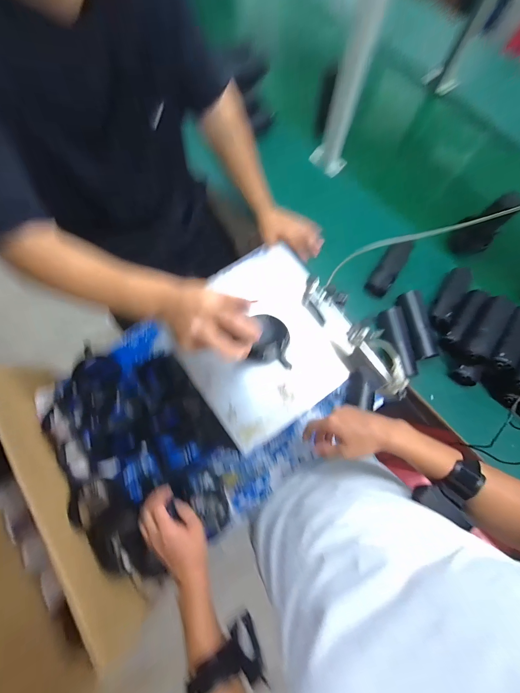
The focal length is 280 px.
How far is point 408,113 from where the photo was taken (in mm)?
1064

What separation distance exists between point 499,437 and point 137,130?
900 millimetres

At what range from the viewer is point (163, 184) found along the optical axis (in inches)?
23.53

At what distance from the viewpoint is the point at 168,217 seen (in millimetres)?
650

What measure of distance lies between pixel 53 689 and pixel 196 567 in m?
0.596

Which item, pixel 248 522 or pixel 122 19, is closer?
pixel 122 19

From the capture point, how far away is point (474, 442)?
583 mm

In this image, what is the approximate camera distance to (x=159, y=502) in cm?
46.2

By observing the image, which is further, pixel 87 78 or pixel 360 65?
pixel 360 65

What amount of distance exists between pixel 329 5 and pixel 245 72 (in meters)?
0.842

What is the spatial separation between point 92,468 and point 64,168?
1.865 feet

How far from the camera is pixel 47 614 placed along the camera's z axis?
0.684 metres

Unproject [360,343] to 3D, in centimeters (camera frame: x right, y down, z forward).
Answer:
(16.8, -0.3, 46.6)

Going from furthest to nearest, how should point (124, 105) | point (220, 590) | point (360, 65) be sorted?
point (360, 65) → point (220, 590) → point (124, 105)

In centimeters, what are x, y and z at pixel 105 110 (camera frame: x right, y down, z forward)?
(-25.0, -37.9, 45.3)

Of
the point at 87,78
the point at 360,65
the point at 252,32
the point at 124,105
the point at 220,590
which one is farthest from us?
the point at 252,32

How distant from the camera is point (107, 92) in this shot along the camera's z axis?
0.442 metres

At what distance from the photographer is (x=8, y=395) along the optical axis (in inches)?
22.80

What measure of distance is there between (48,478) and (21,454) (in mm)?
71

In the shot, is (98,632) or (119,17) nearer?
(119,17)

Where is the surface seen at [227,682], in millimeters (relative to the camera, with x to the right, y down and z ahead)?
(-40, 422, 347)

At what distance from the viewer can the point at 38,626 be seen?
2.144 feet

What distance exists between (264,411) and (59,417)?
47.6cm
